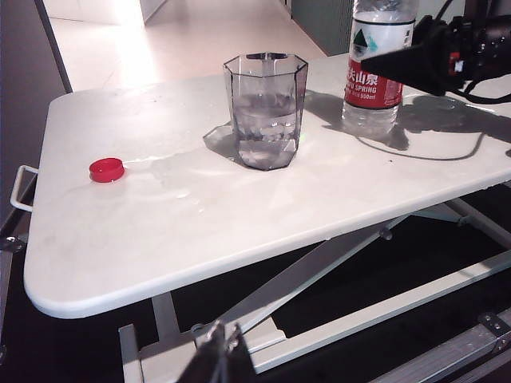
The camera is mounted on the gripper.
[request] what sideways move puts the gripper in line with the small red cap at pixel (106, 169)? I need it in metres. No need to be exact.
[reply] Something like 0.16 m left.
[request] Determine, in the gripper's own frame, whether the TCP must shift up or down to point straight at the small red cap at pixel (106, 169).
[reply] Shift down.
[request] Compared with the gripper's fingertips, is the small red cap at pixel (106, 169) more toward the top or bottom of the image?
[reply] The small red cap at pixel (106, 169) is closer to the top edge than the gripper's fingertips.
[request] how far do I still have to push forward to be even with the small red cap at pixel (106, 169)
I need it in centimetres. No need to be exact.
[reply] About 28 cm.
